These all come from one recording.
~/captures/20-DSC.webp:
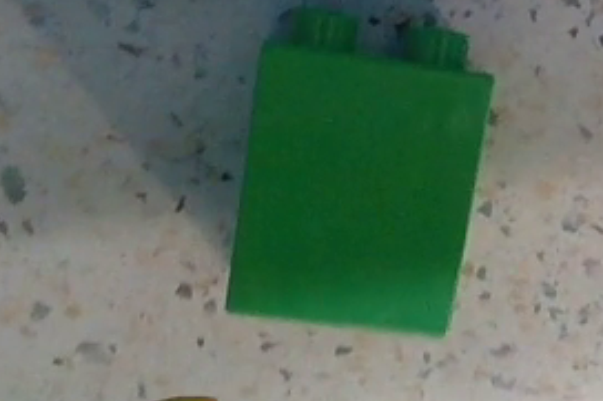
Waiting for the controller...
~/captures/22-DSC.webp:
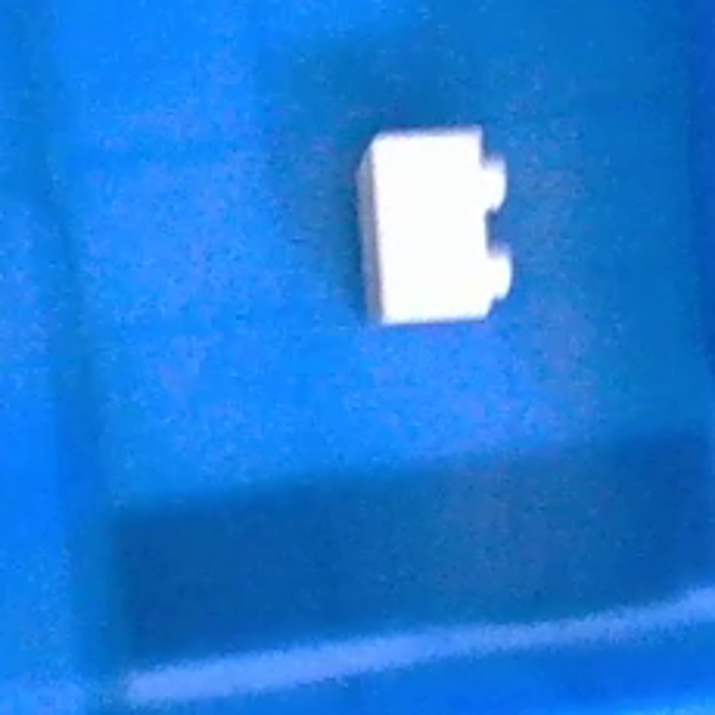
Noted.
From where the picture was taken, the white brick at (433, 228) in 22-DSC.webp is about 21 centimeters away.
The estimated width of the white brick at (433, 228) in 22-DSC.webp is 2 centimeters.
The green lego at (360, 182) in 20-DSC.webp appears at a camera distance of 12 centimeters.
